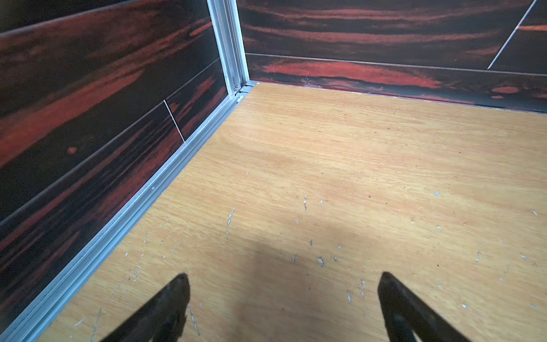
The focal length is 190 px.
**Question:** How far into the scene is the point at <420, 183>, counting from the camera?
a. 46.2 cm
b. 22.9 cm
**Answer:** b

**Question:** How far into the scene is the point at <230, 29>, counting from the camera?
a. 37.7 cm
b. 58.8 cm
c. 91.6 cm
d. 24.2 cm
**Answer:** a

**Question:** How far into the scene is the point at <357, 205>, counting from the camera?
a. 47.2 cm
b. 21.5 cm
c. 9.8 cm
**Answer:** b

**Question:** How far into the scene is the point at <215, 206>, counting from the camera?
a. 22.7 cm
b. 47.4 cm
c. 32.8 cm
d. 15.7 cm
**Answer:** a

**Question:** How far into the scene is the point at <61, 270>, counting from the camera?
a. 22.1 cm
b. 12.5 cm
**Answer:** a

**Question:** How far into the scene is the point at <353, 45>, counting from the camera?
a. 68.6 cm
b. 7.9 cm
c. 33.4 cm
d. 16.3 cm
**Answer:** c

